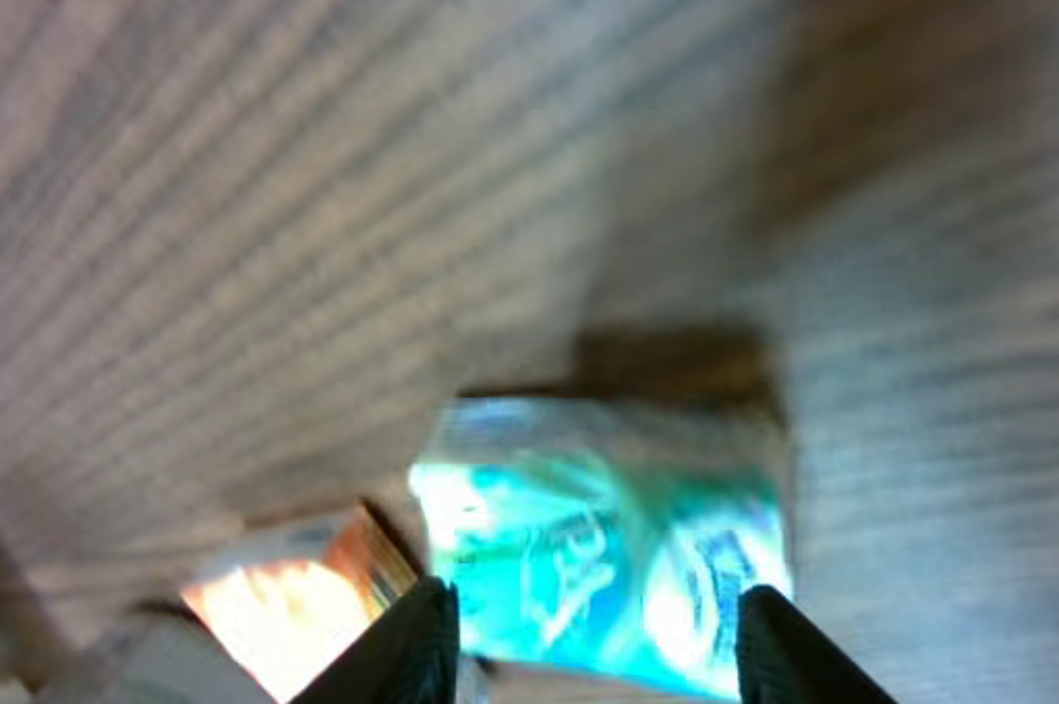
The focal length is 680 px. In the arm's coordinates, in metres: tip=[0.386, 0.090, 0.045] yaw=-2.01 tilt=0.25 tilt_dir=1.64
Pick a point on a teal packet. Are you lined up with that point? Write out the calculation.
Teal packet: pixel (604, 504)
Where the gripper would land: (659, 447)
Offset right in the picture ~ -0.010 m
Offset up in the picture ~ -0.010 m
Picture right, in the arm's axes = (cos(yaw), sin(yaw)) = (cos(-2.01), sin(-2.01)) = (-0.425, -0.905)
Picture up, in the arm's axes = (-sin(yaw), cos(yaw)) = (0.905, -0.425)
Move = offset right * picture right + offset up * picture up = -0.010 * (-0.425, -0.905) + (-0.010) * (0.905, -0.425) = (-0.005, 0.013) m
Goal = tip + move = (0.386, 0.090) + (-0.005, 0.013) = (0.381, 0.103) m
Length of the move = sqrt((-0.005)**2 + 0.013**2) = 0.014 m
Lined up (within 0.02 m)? 0.014 < 0.02, so yes
